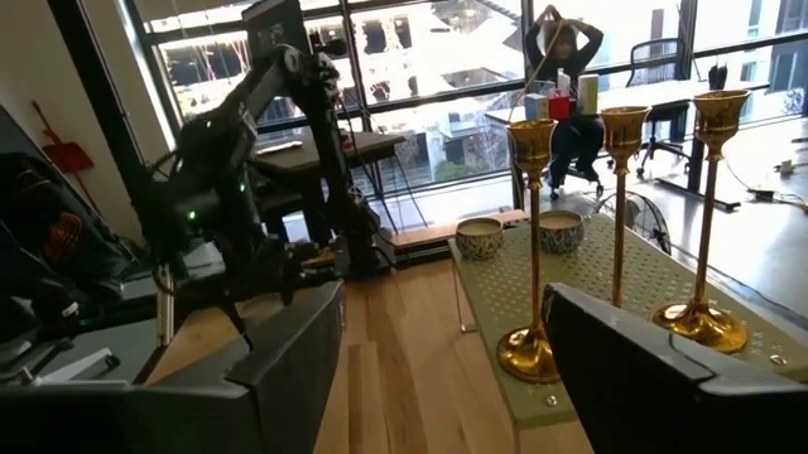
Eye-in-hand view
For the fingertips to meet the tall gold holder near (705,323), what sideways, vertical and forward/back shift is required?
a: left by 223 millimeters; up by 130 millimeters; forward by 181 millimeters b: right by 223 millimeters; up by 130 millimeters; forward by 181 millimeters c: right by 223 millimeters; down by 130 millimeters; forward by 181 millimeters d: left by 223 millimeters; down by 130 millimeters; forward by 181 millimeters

c

